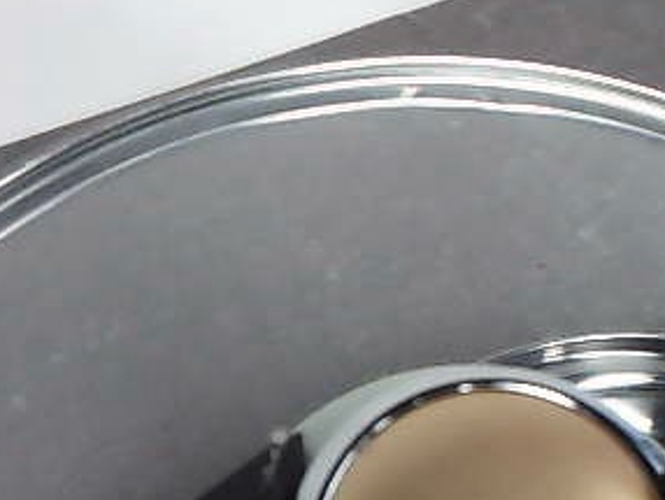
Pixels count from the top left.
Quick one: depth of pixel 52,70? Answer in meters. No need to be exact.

Estimated at 0.74 meters.

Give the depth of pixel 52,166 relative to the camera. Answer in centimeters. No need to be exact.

Pixel 52,166 sits about 21 centimeters away.

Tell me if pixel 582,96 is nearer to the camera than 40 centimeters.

Yes.

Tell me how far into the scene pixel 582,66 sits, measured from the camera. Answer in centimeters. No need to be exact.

Maybe 74 centimeters.

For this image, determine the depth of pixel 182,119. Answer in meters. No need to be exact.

The depth is 0.21 meters.

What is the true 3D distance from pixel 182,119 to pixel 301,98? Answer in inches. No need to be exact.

~1 inch

